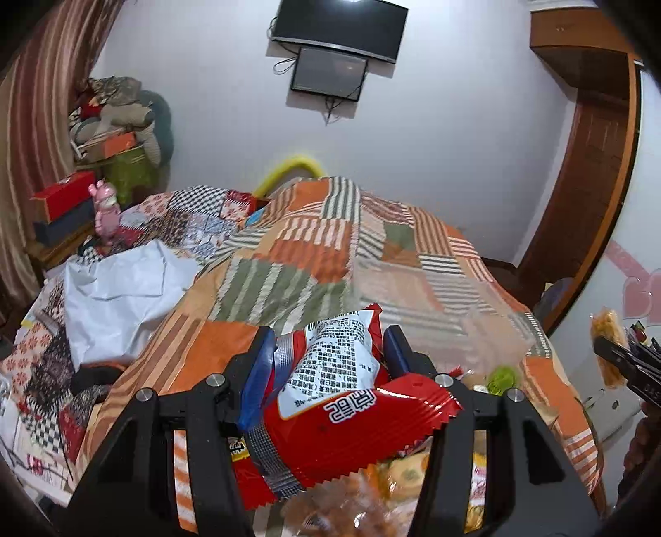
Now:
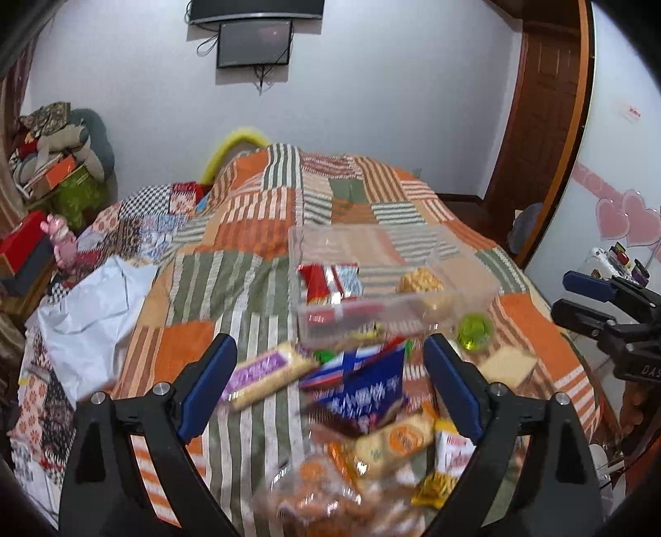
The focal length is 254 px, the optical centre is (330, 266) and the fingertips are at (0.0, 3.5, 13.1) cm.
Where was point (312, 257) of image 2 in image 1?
[361, 290]
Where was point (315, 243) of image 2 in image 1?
[365, 278]
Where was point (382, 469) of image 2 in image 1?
[411, 492]
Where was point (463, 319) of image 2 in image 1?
[495, 370]
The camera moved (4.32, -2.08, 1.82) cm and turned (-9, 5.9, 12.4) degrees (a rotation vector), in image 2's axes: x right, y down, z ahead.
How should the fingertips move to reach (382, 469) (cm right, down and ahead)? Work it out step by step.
Match in image 1: (411, 492)
Lens distortion: too large to triangulate
Depth by eye ~ 15.4 cm
Right of the camera ~ 4.2 cm
Down from the camera ~ 16.5 cm
Offset = (right, down, depth) - fingertips = (4.2, 16.5, 15.4) - (0.0, 3.5, 13.1) = (4.2, 13.0, 2.3) cm
If I closed now, would that point be between the fingertips? no
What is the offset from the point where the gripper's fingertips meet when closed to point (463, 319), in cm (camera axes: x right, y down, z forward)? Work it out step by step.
Match in image 1: (495, 370)
Lens distortion: too large to triangulate
Depth by eye ~ 29.3 cm
Right of the camera ~ 17.2 cm
Down from the camera ~ 6.8 cm
Offset = (right, down, depth) - fingertips = (17.2, 6.8, 29.3) - (0.0, 3.5, 13.1) = (17.2, 3.3, 16.2) cm
If I closed now, would that point be between the fingertips? no
